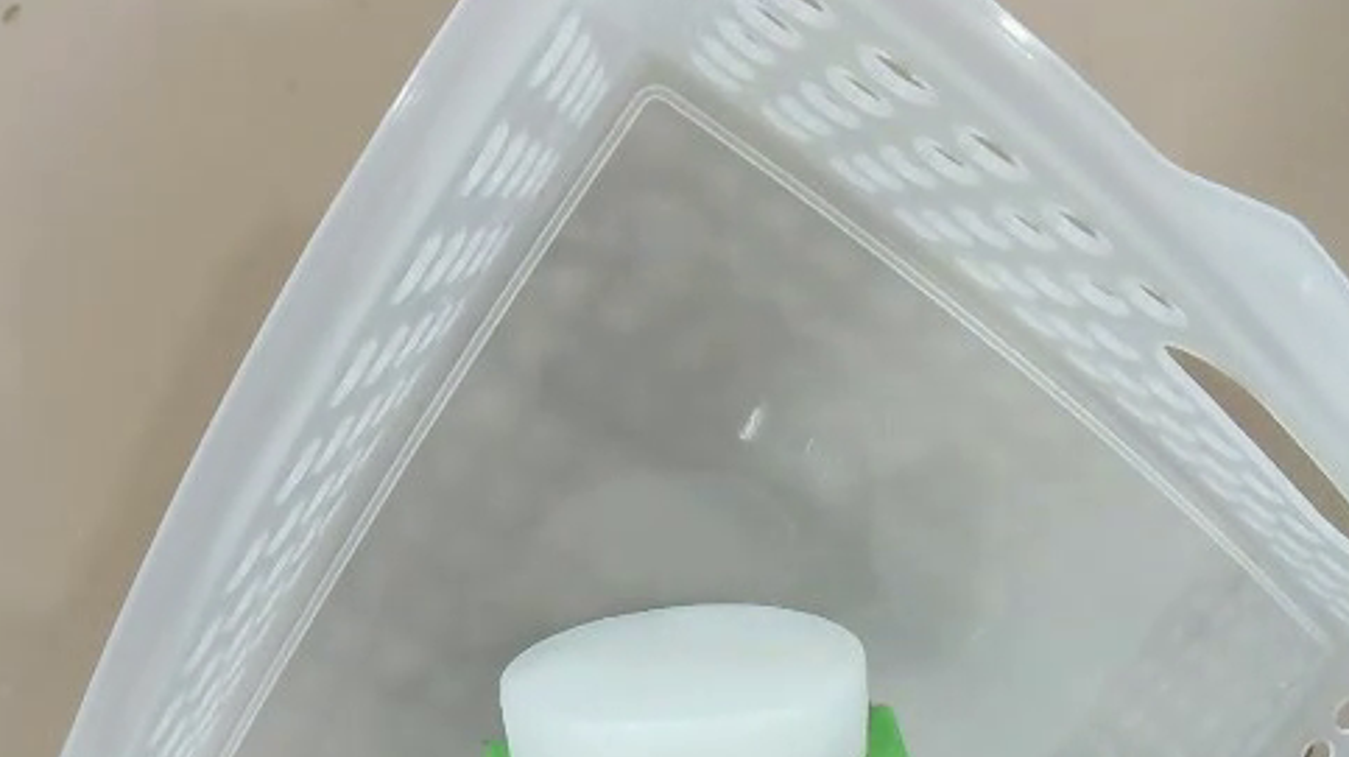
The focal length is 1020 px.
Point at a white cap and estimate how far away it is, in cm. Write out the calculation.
Pixel: (699, 713)
Edges: (506, 731), (868, 703)
Size in pixels = sqrt((868 - 506)^2 + (731 - 703)^2) = 363 px
Physical size ≈ 4.7 cm
Distance = focal length * physical size / size in pixels = 1020 * 4.7 / 363 = 13.2 cm
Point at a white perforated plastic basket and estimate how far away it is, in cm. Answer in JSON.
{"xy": [738, 272], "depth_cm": 15.4}
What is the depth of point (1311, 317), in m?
0.085
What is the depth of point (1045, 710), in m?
0.182
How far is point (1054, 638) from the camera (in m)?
0.177
